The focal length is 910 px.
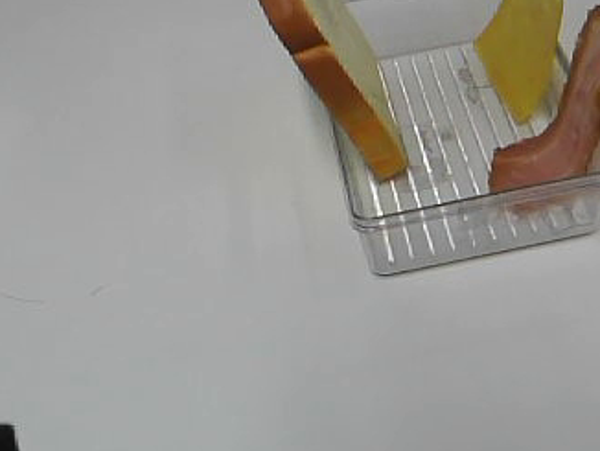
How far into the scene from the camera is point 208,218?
50.6cm

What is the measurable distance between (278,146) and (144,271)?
0.11 metres

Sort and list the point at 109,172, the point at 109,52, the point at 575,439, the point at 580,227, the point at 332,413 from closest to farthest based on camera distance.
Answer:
the point at 575,439, the point at 332,413, the point at 580,227, the point at 109,172, the point at 109,52

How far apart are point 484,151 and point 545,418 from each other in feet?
0.56

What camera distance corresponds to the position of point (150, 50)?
61.5 cm

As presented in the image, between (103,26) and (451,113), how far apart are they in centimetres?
25.6

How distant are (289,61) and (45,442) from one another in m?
0.28

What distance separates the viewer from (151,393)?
0.44 m

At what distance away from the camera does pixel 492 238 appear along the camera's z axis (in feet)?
1.47

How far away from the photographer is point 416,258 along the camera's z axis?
45.6 centimetres

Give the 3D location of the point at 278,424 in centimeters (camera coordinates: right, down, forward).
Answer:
(-0.9, 9.0, 41.4)

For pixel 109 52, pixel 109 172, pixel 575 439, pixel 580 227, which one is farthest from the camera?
pixel 109 52

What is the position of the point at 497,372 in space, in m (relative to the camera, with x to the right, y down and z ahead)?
(0.091, 0.068, 0.412)

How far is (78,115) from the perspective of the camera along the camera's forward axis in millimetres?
581

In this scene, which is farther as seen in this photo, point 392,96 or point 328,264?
point 392,96

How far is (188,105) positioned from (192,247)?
117 mm

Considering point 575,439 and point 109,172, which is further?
point 109,172

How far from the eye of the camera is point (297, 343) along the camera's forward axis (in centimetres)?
44.2

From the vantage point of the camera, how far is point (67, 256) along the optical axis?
19.82 inches

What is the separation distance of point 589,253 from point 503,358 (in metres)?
0.08

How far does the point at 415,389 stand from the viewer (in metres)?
0.41

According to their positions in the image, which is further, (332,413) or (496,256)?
(496,256)

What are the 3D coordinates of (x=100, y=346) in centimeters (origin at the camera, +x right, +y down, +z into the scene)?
(-9.7, 6.0, 45.9)
